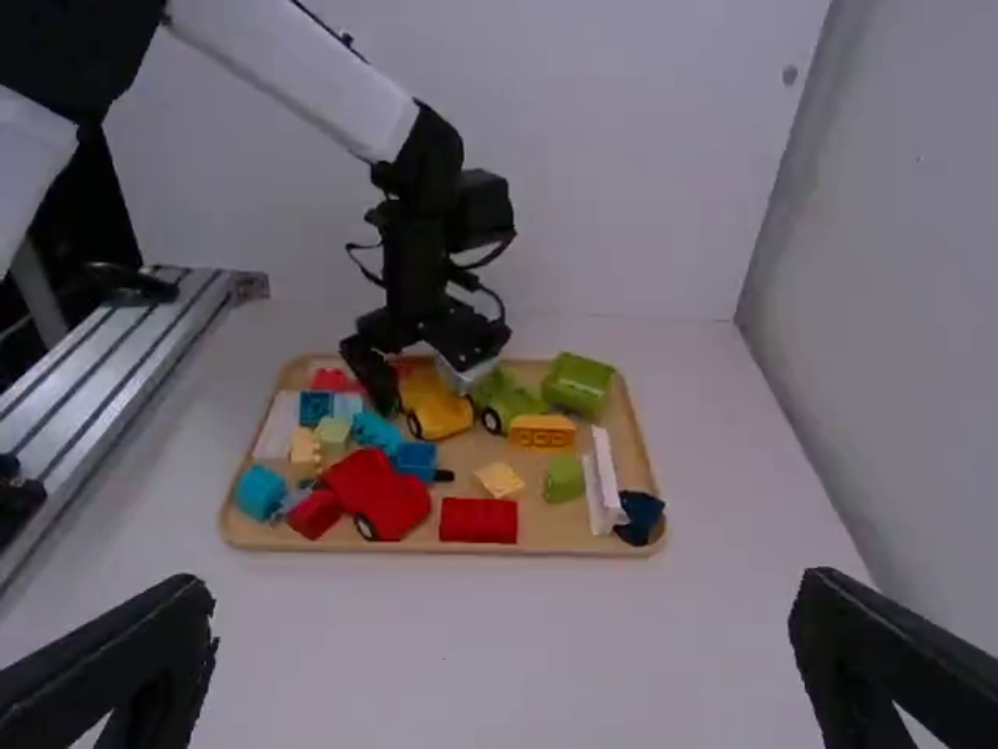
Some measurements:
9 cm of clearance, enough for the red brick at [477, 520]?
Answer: yes
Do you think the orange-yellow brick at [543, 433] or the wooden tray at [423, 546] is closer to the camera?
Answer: wooden tray
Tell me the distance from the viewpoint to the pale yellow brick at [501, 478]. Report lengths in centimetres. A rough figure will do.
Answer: 55
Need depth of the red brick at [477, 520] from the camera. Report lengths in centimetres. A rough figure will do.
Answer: 50
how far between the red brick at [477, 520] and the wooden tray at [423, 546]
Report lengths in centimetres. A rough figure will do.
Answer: 5
